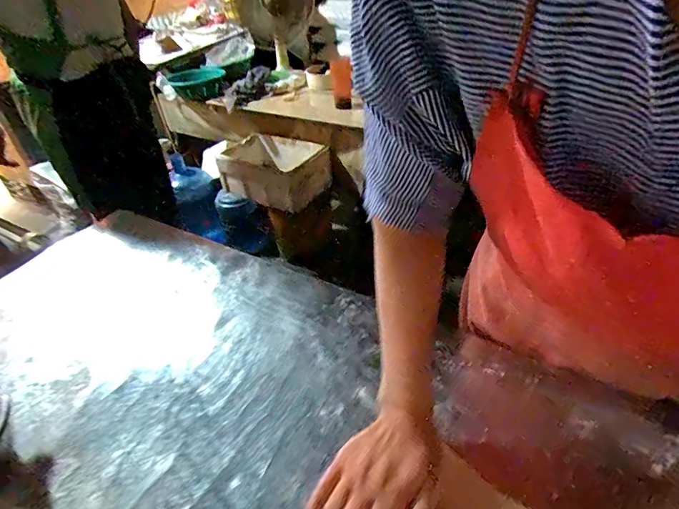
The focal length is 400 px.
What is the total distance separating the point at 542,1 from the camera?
0.181 m

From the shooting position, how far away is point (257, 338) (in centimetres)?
55.5

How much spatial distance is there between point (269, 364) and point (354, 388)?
11.6cm

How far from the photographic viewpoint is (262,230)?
66.56 inches

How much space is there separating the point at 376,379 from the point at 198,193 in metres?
1.776

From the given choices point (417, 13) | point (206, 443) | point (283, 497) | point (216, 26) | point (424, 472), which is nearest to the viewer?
point (417, 13)

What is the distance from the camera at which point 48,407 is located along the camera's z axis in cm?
50.6

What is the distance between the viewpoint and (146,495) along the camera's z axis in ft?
1.386

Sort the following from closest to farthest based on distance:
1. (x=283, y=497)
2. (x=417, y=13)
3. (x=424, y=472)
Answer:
(x=417, y=13)
(x=424, y=472)
(x=283, y=497)

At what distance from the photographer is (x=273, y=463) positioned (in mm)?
431

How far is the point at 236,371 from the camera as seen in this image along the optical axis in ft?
1.709

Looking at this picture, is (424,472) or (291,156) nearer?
(424,472)

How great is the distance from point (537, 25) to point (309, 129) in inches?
60.03

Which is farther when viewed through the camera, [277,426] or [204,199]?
[204,199]

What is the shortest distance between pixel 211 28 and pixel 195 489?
269.0cm

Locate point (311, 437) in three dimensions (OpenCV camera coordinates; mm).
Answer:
(-31, 202, 447)

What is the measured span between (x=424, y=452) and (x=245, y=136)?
1623 millimetres

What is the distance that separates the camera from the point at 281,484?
0.416 meters

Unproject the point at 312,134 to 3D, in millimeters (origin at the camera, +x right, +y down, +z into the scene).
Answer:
(-109, -489, 1642)

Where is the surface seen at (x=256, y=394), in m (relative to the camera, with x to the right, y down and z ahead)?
(-0.102, 0.171, 0.494)

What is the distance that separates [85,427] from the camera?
0.485 metres

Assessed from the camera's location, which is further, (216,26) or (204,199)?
(216,26)

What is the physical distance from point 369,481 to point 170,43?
2553 mm
